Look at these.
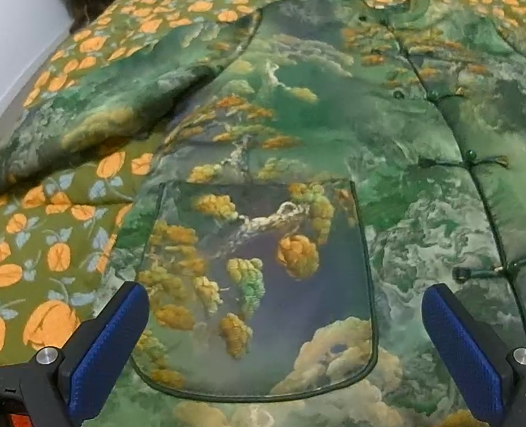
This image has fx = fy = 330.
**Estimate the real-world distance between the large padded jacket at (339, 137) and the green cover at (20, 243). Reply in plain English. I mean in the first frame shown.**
30.7 centimeters or so.

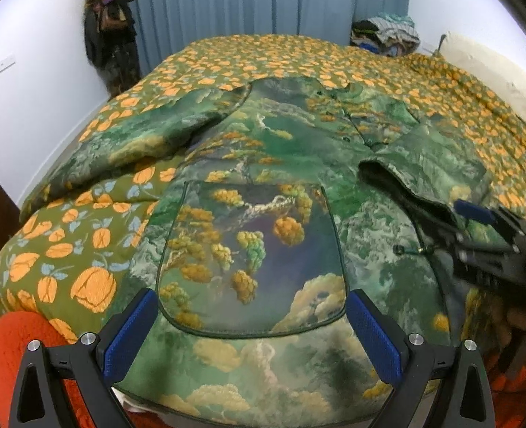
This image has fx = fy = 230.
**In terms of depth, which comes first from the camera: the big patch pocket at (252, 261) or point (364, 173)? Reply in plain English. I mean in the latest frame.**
The nearer one is the big patch pocket at (252, 261).

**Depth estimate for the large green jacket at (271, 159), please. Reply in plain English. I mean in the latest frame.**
It's about 25.4 centimeters away.

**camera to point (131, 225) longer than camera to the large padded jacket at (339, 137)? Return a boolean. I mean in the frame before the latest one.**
false

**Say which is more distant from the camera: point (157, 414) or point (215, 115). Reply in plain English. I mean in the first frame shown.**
Point (215, 115) is further.

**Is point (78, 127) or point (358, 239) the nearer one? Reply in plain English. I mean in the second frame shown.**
Point (358, 239) is the nearer one.

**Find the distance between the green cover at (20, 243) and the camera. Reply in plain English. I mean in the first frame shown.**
Maybe 25.1 centimeters.

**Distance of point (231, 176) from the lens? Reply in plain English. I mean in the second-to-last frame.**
The depth is 23.1 centimeters.

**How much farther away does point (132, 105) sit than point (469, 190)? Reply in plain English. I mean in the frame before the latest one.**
Depth difference is 9.7 centimeters.

